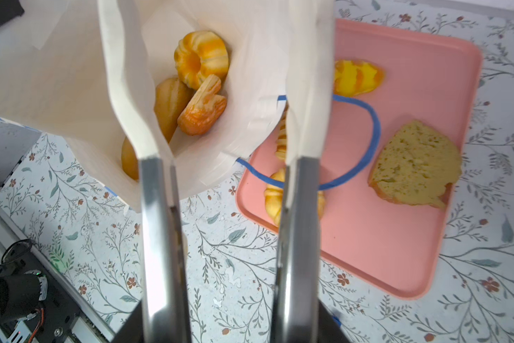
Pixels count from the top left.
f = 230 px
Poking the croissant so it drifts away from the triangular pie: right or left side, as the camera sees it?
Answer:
left
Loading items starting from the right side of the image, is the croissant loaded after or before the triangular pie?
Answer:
before
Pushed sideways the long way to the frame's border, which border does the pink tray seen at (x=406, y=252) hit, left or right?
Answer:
left
